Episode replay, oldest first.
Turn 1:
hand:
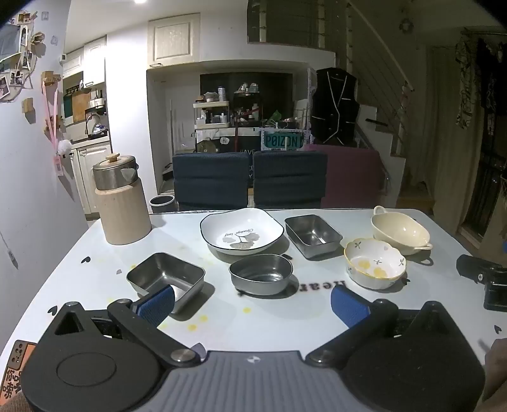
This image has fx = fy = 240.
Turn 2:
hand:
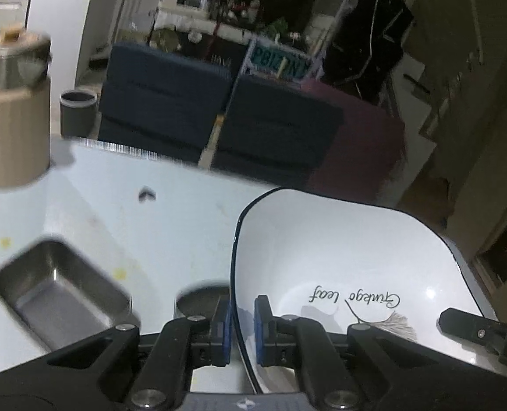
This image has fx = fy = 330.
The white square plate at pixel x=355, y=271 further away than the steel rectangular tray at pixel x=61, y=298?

nope

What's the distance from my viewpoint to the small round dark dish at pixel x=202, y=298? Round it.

34 cm

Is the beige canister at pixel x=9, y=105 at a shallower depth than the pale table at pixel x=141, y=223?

yep

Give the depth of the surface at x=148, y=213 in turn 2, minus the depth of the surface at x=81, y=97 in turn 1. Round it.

-139 cm

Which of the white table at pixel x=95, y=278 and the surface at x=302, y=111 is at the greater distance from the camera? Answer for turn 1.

the surface at x=302, y=111

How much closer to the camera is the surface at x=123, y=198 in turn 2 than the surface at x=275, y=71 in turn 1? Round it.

146 cm

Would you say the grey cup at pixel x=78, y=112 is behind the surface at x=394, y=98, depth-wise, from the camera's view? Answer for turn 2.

nope

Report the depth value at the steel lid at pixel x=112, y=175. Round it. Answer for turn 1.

48 cm

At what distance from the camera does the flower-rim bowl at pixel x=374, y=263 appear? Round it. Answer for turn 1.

49 cm

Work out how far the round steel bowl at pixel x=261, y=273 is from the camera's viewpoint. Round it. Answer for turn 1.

46 cm

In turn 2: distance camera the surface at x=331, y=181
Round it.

213 cm

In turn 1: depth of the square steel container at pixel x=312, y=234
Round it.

61 cm

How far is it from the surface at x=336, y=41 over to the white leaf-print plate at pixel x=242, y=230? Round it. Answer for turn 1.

201 cm

